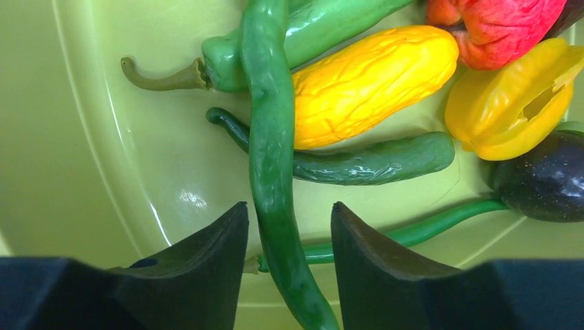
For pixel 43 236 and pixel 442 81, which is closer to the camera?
pixel 43 236

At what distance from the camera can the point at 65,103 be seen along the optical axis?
5.77 inches

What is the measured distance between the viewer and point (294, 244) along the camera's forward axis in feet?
0.483

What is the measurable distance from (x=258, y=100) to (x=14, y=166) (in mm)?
102

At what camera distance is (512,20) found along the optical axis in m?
0.148

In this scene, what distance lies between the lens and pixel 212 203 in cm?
19.8

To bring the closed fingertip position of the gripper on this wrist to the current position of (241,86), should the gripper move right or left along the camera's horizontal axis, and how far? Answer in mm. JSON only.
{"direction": "left", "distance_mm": 26}

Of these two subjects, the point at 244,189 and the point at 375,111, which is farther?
the point at 244,189

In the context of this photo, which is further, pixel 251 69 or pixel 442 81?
pixel 442 81

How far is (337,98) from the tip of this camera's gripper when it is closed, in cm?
6.1

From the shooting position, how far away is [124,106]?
0.570 feet

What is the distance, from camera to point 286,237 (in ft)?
0.476

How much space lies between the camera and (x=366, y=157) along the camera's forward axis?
0.188m

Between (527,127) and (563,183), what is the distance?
1.79 inches

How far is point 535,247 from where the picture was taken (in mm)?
206

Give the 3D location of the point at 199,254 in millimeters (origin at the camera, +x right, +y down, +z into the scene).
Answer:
(-26, 24, 82)

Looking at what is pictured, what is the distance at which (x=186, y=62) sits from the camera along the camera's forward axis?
0.176 meters

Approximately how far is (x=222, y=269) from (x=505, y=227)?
0.229 m

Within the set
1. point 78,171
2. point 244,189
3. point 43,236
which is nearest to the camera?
point 43,236

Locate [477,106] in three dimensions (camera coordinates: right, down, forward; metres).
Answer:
(0.113, -0.038, 0.181)

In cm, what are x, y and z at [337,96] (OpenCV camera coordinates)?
(2.3, -3.7, 15.5)

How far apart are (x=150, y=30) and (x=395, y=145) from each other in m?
0.162

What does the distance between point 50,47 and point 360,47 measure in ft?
0.510

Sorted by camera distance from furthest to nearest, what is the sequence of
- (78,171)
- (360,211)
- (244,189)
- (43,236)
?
(360,211) → (244,189) → (78,171) → (43,236)

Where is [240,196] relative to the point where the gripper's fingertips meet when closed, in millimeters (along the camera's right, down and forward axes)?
(-33, 0, 52)

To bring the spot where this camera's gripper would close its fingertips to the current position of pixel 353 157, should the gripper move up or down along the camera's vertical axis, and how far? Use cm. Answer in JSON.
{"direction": "up", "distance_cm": 2.5}

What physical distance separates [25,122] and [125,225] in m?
0.074
